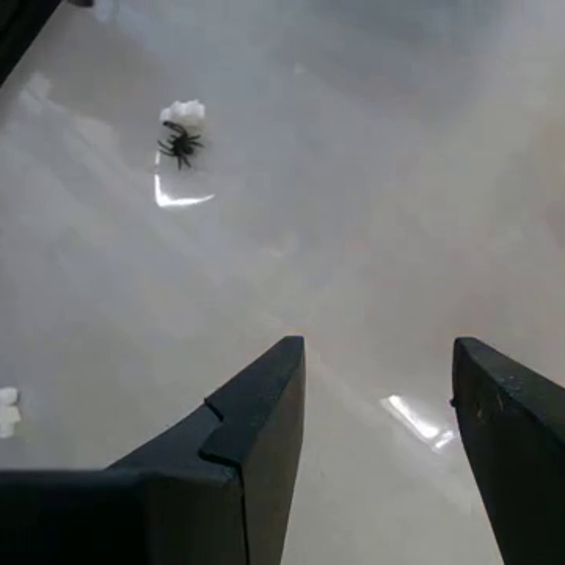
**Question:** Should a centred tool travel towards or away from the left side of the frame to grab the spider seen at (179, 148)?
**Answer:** towards

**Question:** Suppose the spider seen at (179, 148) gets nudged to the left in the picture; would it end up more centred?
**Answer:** no

